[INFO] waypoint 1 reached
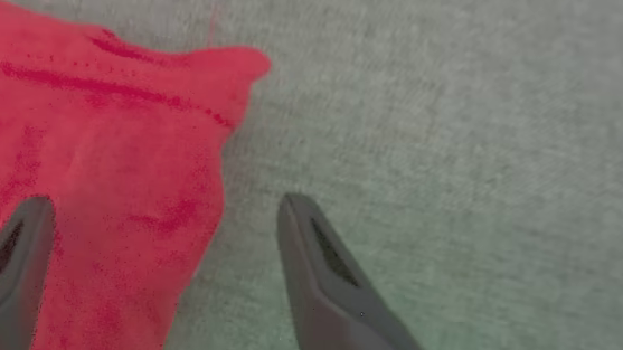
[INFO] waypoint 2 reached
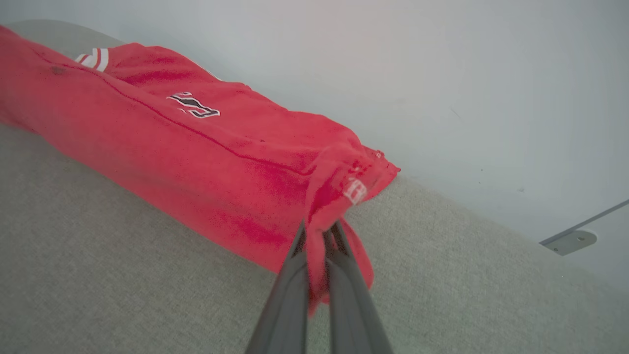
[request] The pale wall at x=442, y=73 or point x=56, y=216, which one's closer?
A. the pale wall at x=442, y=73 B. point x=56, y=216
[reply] B. point x=56, y=216
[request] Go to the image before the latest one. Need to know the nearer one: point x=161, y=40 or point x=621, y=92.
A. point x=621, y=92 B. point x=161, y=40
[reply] B. point x=161, y=40
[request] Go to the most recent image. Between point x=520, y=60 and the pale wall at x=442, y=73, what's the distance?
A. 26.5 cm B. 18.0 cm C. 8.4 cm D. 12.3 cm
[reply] C. 8.4 cm
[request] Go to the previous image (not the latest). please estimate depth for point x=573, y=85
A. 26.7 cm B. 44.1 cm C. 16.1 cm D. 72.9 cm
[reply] C. 16.1 cm
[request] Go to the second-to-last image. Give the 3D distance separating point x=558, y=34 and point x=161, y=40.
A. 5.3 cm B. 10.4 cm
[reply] B. 10.4 cm
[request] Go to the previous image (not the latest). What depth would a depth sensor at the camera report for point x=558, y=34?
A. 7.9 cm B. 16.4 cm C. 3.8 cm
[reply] B. 16.4 cm
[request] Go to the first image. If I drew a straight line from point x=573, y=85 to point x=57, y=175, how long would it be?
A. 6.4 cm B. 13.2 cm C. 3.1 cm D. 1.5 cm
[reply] B. 13.2 cm
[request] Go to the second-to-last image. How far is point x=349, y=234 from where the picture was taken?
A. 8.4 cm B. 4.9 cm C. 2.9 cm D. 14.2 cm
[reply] D. 14.2 cm
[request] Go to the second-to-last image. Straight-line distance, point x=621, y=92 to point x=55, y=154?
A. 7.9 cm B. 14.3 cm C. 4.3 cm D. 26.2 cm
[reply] B. 14.3 cm
